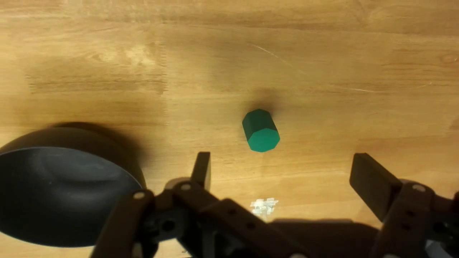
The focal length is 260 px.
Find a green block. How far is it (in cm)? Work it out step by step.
Location: (260, 130)
Opposite edges: (252, 110), (268, 150)
Span in pixels = √((268 − 252)² + (150 − 110)²) = 43 px
Physical span ≈ 5.2 cm
Depth = focal length × physical span ÷ span in pixels = 260 × 5.2 ÷ 43 = 31.4 cm
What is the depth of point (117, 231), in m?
0.087
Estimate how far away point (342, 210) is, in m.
0.510
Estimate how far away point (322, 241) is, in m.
0.086
